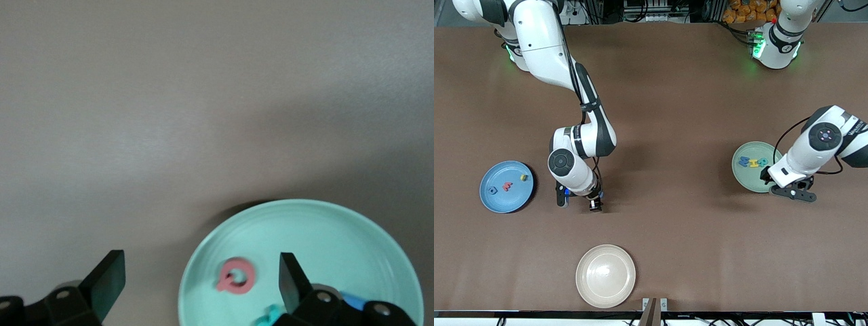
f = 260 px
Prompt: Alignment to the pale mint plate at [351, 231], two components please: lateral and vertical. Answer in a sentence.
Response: You'd go 123 mm to the right and 2 mm up.

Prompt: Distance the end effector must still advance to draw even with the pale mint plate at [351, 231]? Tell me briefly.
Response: 58 mm forward.

